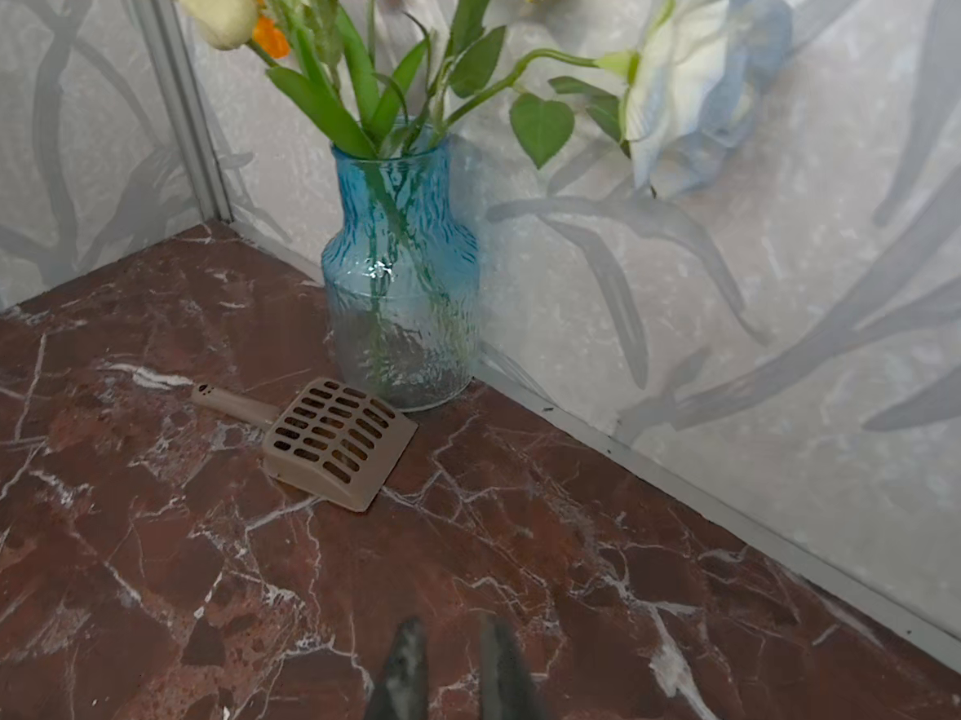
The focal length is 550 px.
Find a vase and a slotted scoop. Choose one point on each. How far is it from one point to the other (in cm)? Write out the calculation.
Vase: at (399, 263), depth ≈ 40.6 cm
Slotted scoop: at (334, 443), depth ≈ 40.4 cm
Gap in the image plane ≈ 13.2 cm
Depth gap = 40.6 − 40.4 = 0.2 cm
Total distance = √(gap in the image plane² + depth gap²) = √(13.2² + 0.2²) = 13.2 cm
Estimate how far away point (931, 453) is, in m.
0.302
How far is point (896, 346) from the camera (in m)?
0.292
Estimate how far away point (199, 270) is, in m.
0.629
